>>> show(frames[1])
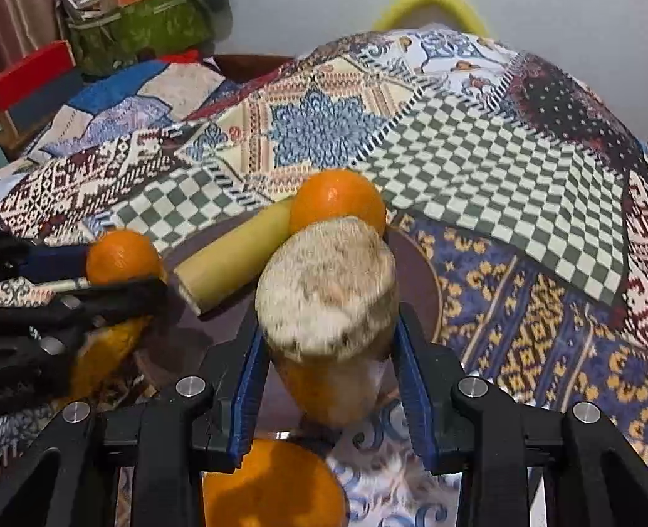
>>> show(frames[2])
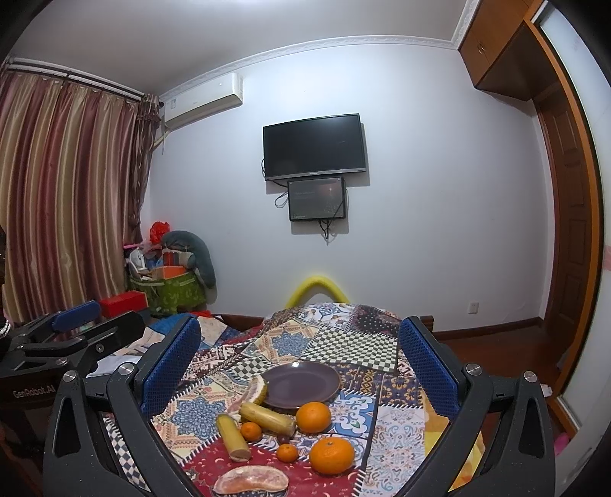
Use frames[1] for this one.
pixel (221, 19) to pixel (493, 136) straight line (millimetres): 1579
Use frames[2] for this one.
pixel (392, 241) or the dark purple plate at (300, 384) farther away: pixel (392, 241)
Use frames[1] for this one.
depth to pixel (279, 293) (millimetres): 103
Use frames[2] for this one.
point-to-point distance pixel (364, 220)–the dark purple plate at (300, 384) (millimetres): 1301
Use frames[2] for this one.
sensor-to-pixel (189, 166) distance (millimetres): 1912
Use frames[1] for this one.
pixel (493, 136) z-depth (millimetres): 373
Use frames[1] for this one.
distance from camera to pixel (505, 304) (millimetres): 237
